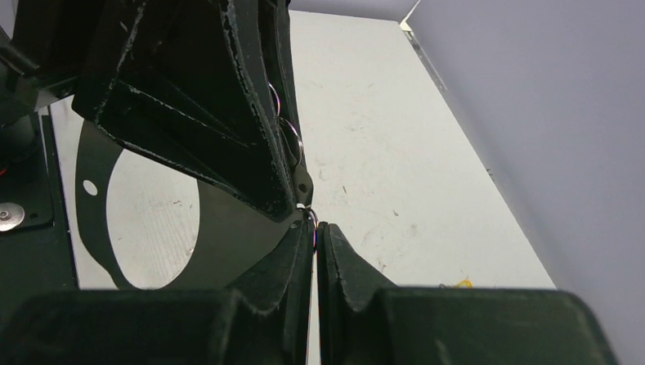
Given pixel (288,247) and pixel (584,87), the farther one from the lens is pixel (584,87).
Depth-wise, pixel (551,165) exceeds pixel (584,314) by 24.8 in.
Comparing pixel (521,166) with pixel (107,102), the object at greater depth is pixel (521,166).
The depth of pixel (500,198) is 27.5 in.
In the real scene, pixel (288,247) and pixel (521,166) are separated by 28.7 in, point to point.
